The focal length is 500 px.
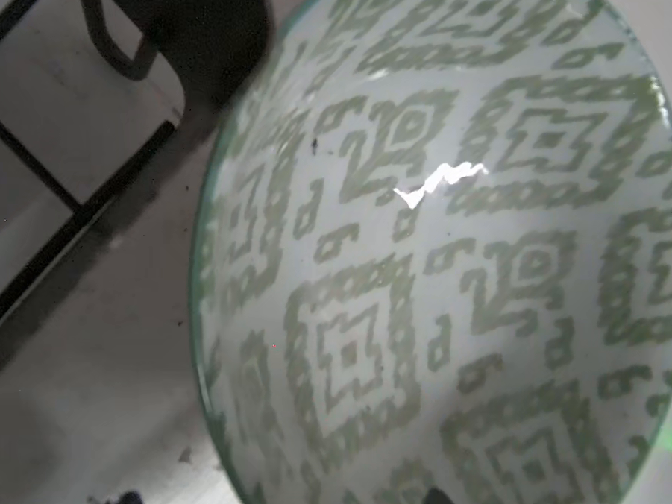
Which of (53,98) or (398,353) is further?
(398,353)

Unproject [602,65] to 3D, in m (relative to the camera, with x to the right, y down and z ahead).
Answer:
(0.058, -0.039, 0.117)

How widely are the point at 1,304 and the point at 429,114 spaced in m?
0.111

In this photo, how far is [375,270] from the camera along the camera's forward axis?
0.140 m

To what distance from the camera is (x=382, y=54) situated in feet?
0.377

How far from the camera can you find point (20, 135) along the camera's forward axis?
10.2cm

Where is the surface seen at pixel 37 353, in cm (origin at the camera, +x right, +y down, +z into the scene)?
(-6.8, 2.2, 10.8)

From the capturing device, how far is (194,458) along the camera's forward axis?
0.425 ft

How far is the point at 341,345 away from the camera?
13.5 cm

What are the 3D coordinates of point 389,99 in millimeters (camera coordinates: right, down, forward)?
(13, -36, 128)

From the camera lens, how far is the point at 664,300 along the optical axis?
0.131 m

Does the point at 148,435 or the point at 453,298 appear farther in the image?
the point at 453,298

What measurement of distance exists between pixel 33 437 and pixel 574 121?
144mm

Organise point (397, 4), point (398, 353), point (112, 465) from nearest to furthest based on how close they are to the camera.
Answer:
point (397, 4), point (112, 465), point (398, 353)

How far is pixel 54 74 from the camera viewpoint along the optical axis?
10.4 cm

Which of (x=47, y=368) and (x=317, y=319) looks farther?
(x=317, y=319)

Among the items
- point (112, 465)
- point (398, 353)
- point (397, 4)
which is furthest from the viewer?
point (398, 353)

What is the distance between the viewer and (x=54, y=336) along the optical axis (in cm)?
11.0

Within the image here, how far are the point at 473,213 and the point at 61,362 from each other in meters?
0.113

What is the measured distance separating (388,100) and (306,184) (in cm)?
2.9

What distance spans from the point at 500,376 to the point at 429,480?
0.110 feet

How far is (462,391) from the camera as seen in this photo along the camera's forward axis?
143 mm

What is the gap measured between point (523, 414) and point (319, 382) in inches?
2.07
